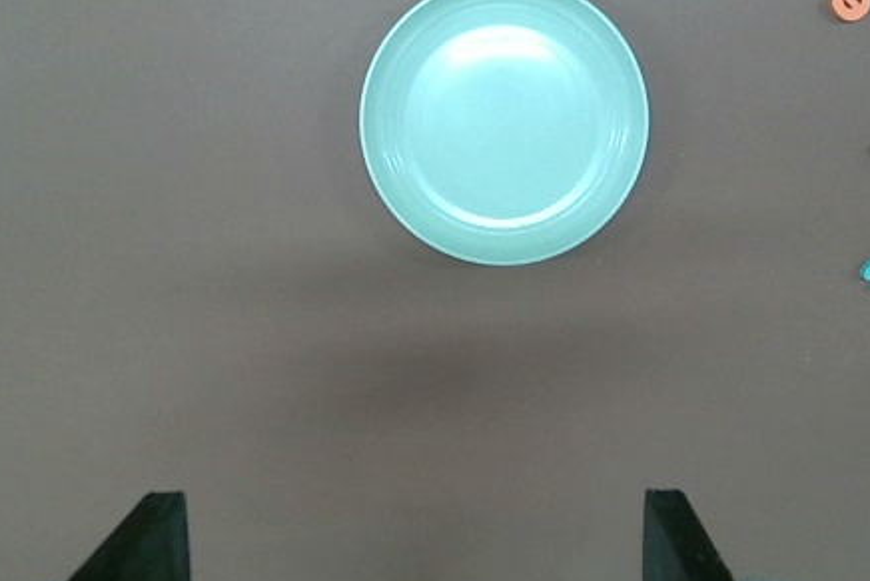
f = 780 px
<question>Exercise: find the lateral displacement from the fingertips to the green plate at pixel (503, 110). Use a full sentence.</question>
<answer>Relative to the jaws, the side-to-side position of the green plate at pixel (503, 110) is 3.5 cm to the right.</answer>
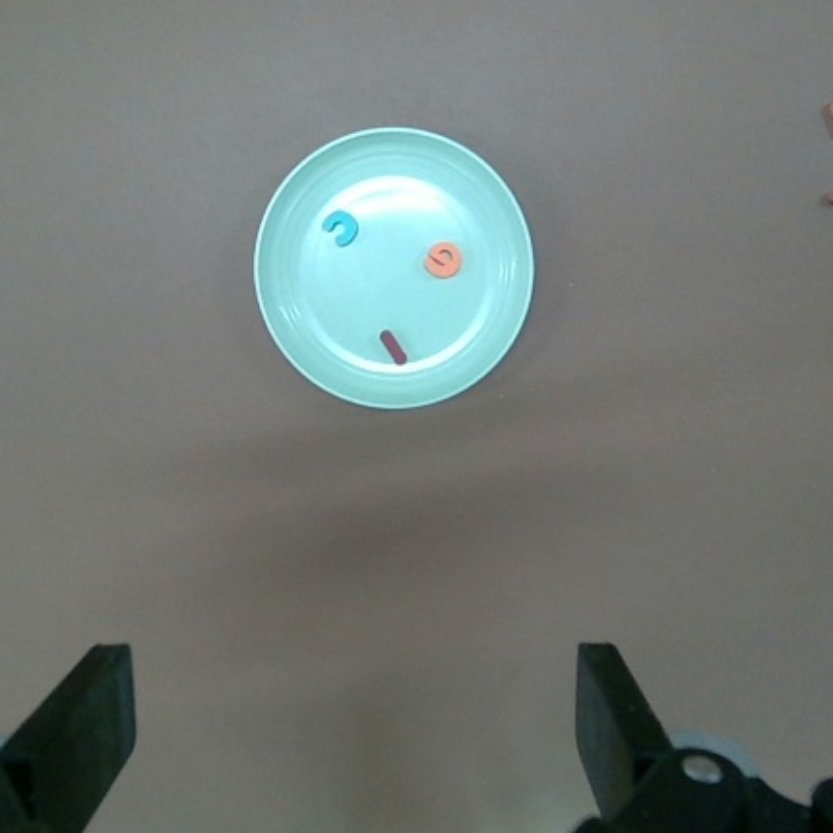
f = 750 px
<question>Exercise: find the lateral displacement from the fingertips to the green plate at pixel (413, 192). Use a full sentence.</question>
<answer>Relative to the jaws, the side-to-side position of the green plate at pixel (413, 192) is 1.6 cm to the right.</answer>
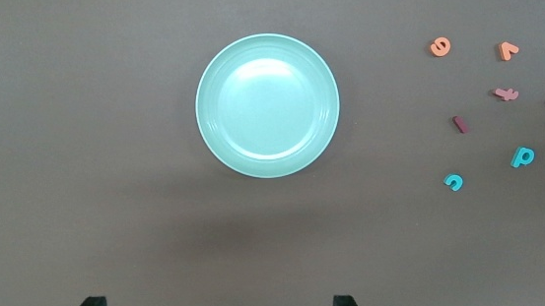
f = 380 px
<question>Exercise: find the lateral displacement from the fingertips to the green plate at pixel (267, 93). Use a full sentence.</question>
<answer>Relative to the jaws, the side-to-side position of the green plate at pixel (267, 93) is 4.1 cm to the right.</answer>
